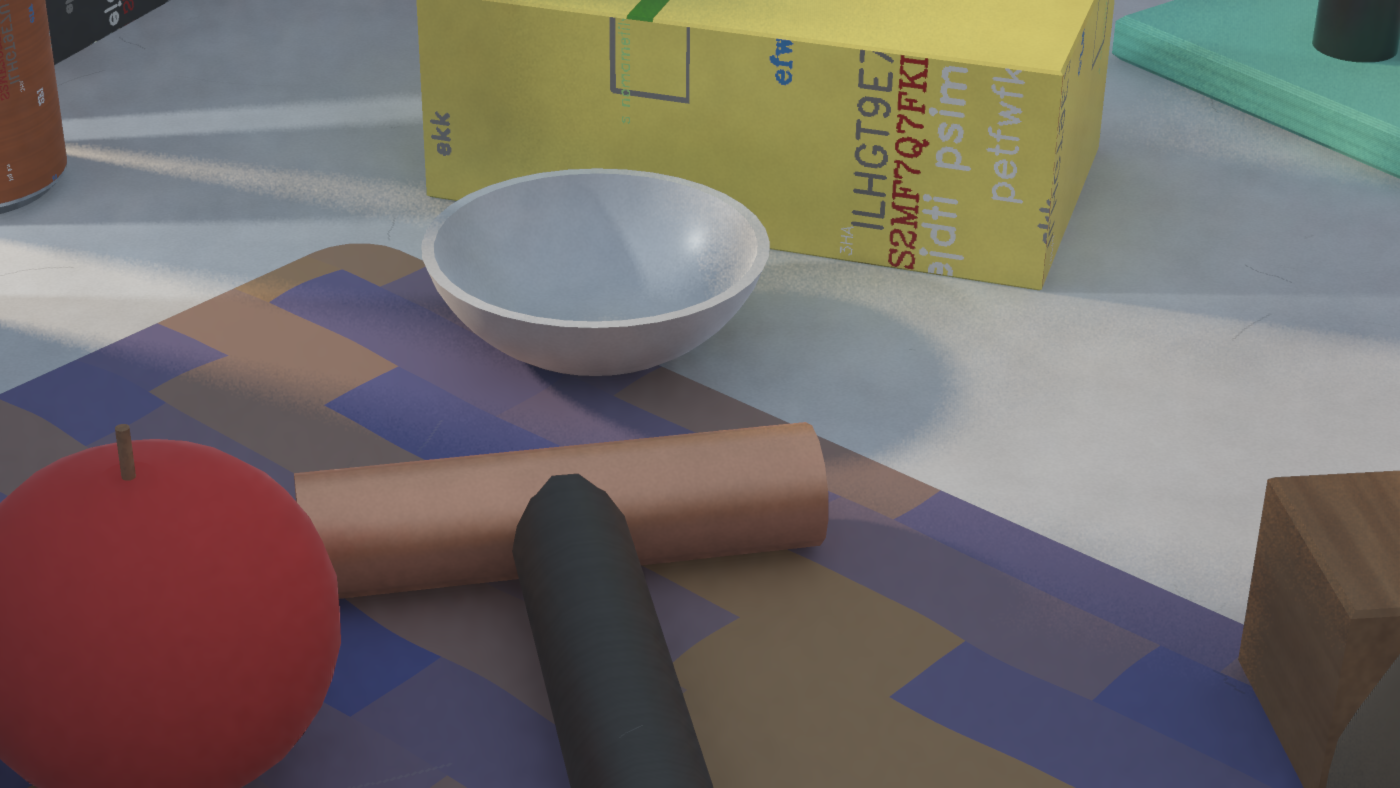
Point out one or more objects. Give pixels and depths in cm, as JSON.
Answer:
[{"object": "bowl", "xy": [595, 267], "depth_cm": 60.7}]

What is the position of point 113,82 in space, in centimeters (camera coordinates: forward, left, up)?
(72.4, 18.2, 9.6)

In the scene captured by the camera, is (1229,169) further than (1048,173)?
Yes

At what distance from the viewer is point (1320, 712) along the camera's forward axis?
430mm

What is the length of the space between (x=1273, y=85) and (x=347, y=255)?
0.282m

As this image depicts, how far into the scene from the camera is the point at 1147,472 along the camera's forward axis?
0.538 metres

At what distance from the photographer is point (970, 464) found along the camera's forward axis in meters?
0.540

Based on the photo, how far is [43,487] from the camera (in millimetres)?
413

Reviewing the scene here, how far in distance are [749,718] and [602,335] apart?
0.117 meters

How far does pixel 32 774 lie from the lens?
1.341 ft

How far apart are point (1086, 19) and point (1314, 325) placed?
0.099m

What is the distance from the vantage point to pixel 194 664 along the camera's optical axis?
0.397 meters

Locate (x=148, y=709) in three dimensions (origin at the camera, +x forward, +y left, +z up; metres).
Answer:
(0.396, 0.093, -0.053)

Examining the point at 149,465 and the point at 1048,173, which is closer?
the point at 149,465

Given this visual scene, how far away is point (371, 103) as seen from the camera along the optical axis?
2.338 feet

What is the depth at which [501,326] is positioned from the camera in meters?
0.546

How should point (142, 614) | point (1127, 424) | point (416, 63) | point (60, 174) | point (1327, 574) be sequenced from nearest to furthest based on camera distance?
point (142, 614) < point (1327, 574) < point (1127, 424) < point (60, 174) < point (416, 63)

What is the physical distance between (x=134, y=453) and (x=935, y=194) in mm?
257
